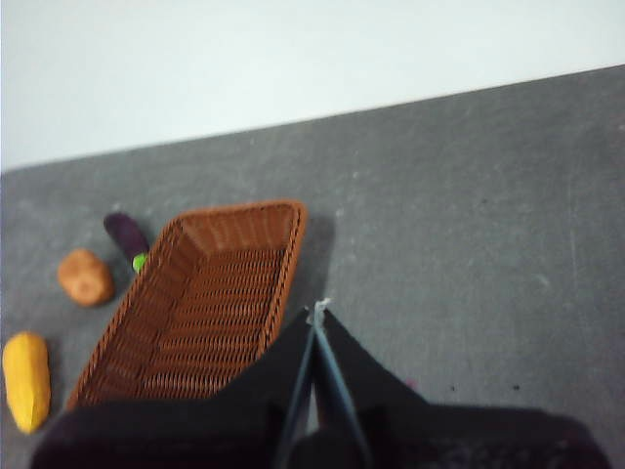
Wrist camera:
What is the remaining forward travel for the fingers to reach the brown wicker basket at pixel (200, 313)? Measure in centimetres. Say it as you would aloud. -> Thirty-four centimetres.
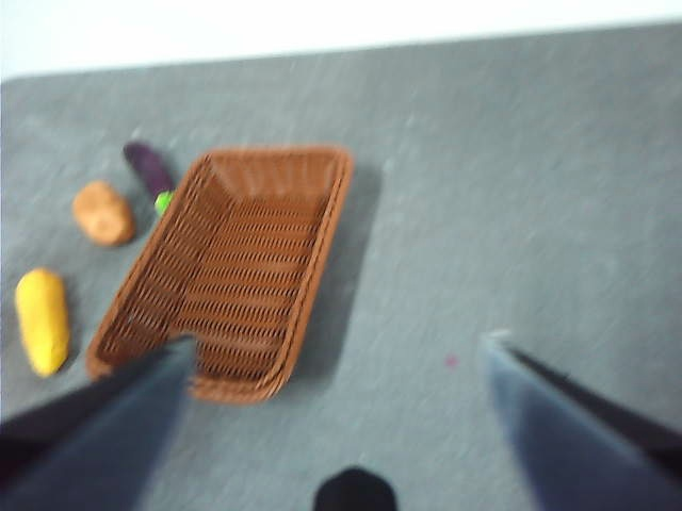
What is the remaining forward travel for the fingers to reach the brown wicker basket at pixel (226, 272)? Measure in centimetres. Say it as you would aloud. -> Thirty-six centimetres.
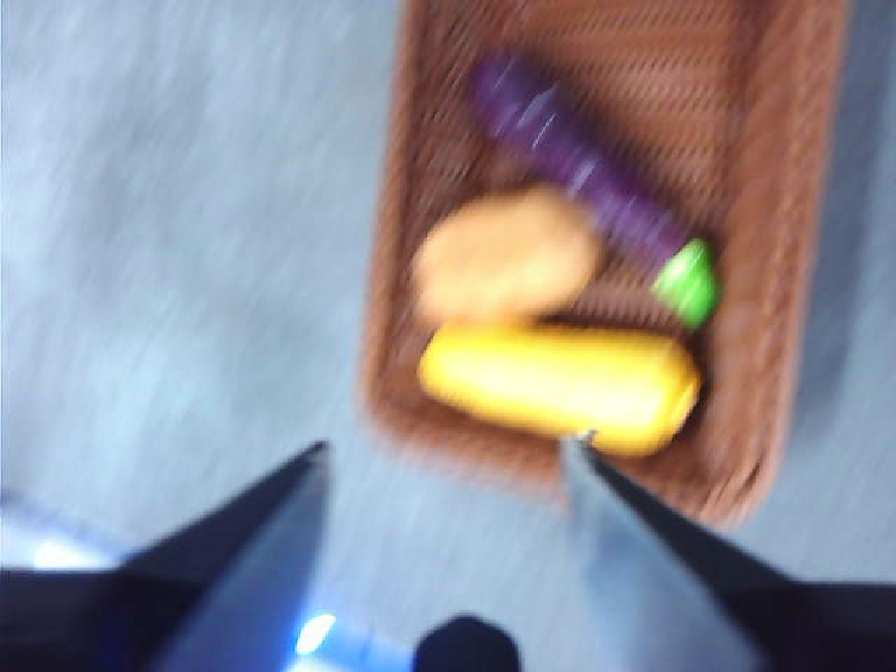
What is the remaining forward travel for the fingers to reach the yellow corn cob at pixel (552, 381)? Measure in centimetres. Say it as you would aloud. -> Fifteen centimetres.
